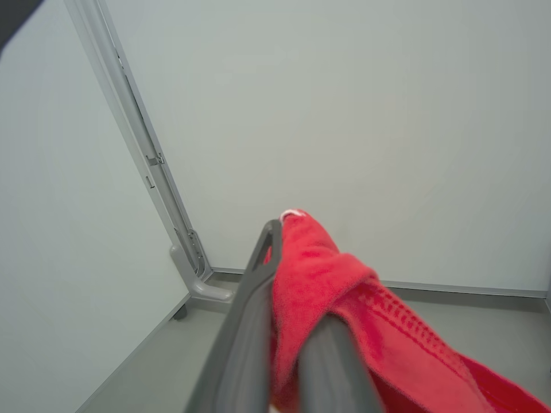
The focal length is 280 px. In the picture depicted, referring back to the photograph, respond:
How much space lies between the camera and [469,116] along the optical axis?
505 millimetres

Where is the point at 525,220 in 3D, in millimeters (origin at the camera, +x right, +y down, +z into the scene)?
(493, 28, 540)

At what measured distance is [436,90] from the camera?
508 millimetres

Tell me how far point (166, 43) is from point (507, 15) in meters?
0.691

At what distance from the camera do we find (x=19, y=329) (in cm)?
50.5

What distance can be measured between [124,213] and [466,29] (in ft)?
2.630

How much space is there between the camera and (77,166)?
0.605 metres

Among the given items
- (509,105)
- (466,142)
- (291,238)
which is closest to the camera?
(291,238)

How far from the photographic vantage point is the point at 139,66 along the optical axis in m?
0.736

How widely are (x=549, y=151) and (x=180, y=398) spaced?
35.86 inches

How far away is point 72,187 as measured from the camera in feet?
1.949

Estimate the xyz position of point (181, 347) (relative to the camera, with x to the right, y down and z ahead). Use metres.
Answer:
(-0.269, 0.406, 0.797)

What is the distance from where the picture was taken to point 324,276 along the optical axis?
0.074 metres

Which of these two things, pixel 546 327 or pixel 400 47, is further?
pixel 546 327

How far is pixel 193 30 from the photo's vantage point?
637 mm

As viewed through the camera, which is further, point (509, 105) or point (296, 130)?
point (296, 130)

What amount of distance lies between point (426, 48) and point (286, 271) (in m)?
0.570
